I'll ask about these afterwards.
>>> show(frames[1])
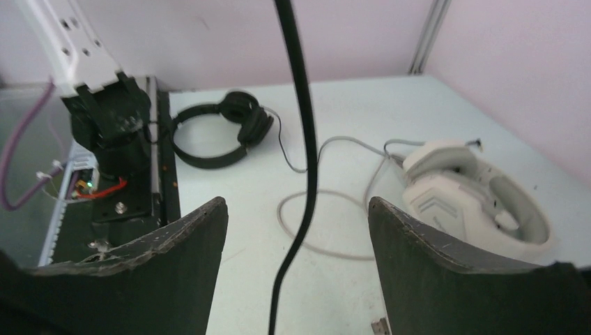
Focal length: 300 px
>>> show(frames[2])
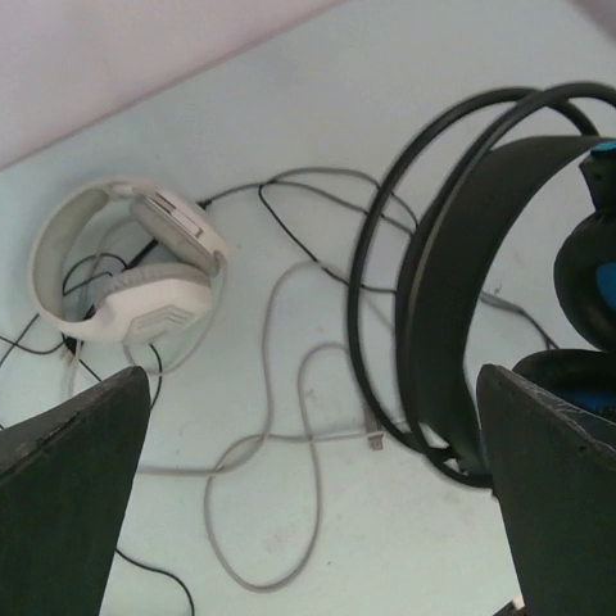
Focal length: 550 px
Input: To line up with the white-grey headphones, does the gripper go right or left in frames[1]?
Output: Right
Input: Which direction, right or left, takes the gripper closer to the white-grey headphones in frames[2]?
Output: Left
